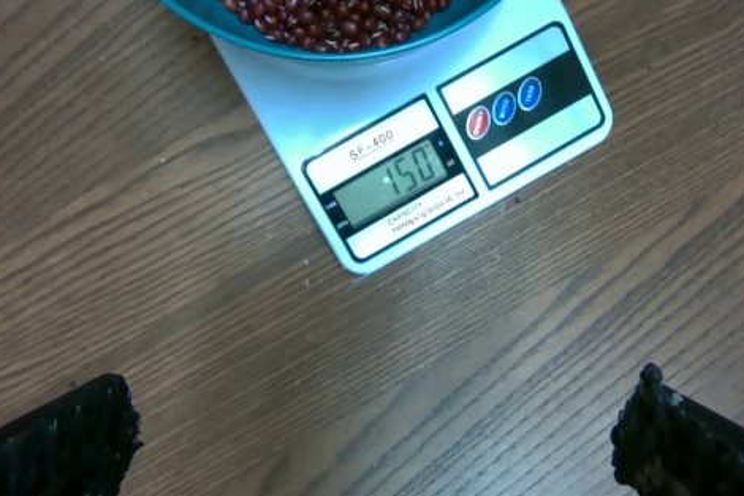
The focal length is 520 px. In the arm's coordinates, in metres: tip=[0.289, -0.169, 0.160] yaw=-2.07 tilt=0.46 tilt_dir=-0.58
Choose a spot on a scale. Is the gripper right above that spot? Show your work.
Scale: at (412, 135)
Spot straight below the gripper: (372, 292)
Gap right in the image ~ 0.017 m
Gap up in the image ~ 0.077 m
Image right, in the arm's axes = (cos(yaw), sin(yaw)) = (cos(-2.07), sin(-2.07)) = (-0.479, -0.878)
Image up, in the arm's axes = (-sin(yaw), cos(yaw)) = (0.878, -0.479)
Move = gap right * image right + gap up * image up = 0.017 * (-0.479, -0.878) + 0.077 * (0.878, -0.479) = (0.059, -0.052) m
Target = tip + move = (0.289, -0.169) + (0.059, -0.052) = (0.348, -0.221) m
Length of the move = sqrt(0.059**2 + (-0.052)**2) = 0.079 m
Lined up (within 0.02 m)? 0.079 >= 0.02, so no
